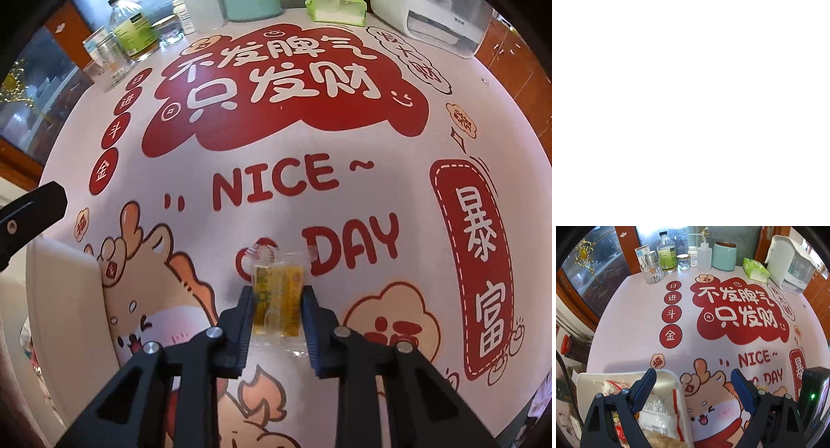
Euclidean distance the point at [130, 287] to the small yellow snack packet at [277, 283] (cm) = 12.0
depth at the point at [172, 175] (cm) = 15.4
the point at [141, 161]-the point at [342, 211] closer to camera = point at [342, 211]
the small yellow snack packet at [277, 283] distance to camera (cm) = 11.7
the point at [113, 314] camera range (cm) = 13.2
